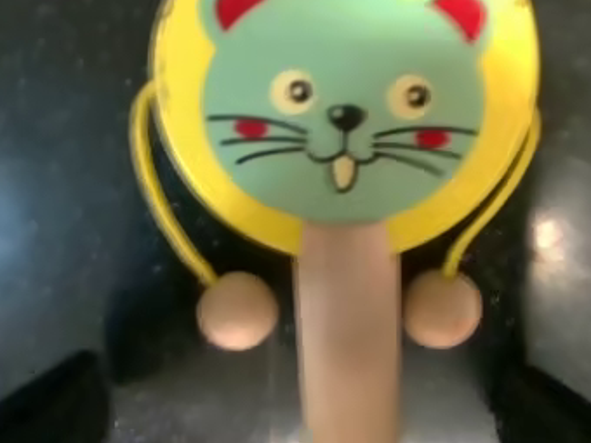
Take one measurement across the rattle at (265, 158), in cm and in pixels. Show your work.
True size ≈ 5.6 cm
Edges: (133, 115), (482, 228)
Size in the image = √((482 − 133)² + (228 − 115)²) = 367 px
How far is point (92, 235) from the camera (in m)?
0.093
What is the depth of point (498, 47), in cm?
7.0
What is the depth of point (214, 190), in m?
0.074
